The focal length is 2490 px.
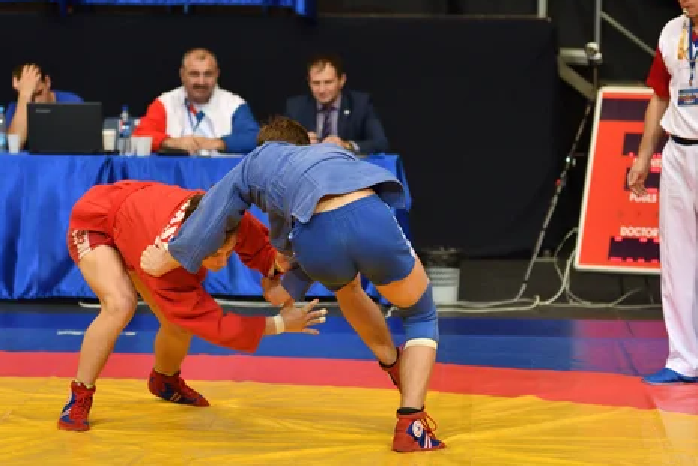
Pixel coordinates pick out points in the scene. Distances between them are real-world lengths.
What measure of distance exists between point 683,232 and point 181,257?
108 inches

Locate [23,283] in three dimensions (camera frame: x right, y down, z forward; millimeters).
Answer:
(-1658, 256, 12666)

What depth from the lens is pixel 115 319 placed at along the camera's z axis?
7.86 meters

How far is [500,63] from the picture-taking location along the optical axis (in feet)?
51.1

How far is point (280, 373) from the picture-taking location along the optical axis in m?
9.65

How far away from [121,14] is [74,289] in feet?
11.0

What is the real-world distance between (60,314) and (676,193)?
12.7 feet

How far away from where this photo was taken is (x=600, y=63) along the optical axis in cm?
1592

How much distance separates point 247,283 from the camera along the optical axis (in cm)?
1273

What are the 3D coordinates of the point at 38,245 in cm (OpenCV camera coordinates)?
(-158, 7, 1265)

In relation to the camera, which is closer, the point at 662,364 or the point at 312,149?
the point at 312,149

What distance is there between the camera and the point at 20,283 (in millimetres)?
12666

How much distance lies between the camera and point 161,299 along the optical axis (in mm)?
7439

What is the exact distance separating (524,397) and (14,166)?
4.64 m

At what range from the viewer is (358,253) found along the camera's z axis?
281 inches

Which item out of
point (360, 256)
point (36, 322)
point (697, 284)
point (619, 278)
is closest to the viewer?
point (360, 256)

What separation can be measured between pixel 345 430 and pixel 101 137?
511cm

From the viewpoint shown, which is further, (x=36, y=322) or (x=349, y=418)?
(x=36, y=322)

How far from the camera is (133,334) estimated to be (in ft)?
36.3

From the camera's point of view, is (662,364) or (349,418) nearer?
(349,418)

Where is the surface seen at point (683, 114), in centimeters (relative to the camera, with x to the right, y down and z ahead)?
(124, -44, 921)

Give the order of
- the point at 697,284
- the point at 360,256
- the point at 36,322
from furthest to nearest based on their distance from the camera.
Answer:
the point at 36,322 → the point at 697,284 → the point at 360,256

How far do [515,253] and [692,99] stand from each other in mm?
6781
